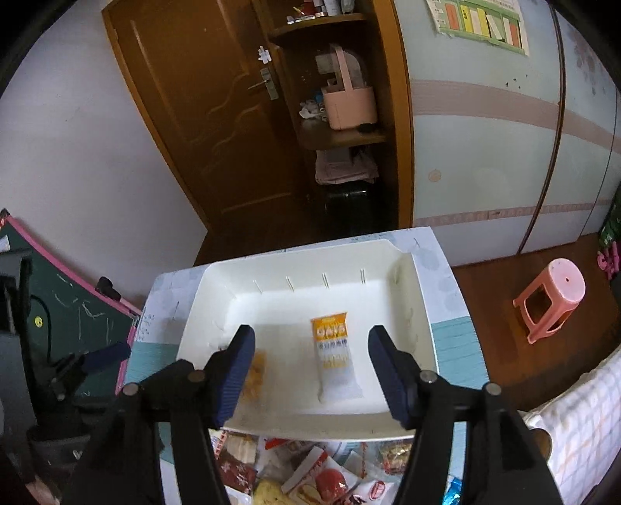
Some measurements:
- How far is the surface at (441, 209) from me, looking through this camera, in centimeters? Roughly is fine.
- The range from the camera to the surface at (441, 209) is 82 cm.
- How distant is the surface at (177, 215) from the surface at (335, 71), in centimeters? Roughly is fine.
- The straight-line distance between the surface at (335, 71) and the surface at (177, 215) is 128 cm.
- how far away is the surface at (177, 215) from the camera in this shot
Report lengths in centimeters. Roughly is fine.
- The distance from the camera to the surface at (177, 215) is 137 cm.
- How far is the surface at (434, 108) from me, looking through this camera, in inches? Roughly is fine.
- Along the camera's viewing axis, the surface at (434, 108) is 21 in out.
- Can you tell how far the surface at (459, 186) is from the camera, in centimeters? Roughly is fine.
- The estimated depth of the surface at (459, 186) from the camera is 73 cm.
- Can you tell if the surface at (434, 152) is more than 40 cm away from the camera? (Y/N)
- Y
